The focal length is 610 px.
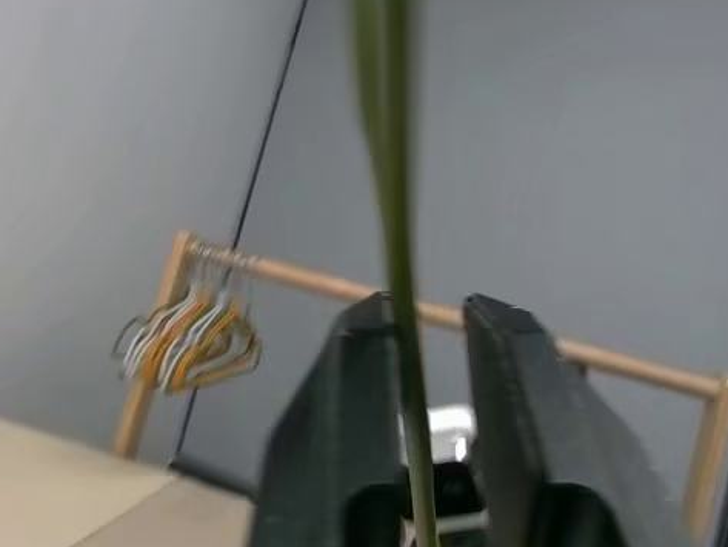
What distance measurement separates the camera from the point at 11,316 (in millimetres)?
909

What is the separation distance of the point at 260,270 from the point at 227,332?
10.1cm

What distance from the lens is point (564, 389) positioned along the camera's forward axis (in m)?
0.07

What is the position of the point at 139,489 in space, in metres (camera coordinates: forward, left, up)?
(0.734, 0.275, -0.264)

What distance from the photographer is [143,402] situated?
0.81m

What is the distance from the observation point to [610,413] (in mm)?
72

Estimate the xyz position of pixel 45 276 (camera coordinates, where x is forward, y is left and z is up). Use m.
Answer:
(0.954, 0.504, -0.005)

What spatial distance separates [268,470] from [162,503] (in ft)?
2.40

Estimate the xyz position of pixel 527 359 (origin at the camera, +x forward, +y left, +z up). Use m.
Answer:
(0.077, -0.021, -0.011)

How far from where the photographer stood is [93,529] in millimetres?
594

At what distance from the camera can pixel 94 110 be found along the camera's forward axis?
0.96 metres

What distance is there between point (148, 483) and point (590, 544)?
793mm

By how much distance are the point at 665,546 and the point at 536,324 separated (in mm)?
32

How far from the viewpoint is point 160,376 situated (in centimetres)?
72.5

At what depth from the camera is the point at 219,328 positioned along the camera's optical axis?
82.4 cm

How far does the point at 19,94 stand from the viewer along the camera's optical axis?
0.82 meters

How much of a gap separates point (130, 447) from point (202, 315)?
0.689ft
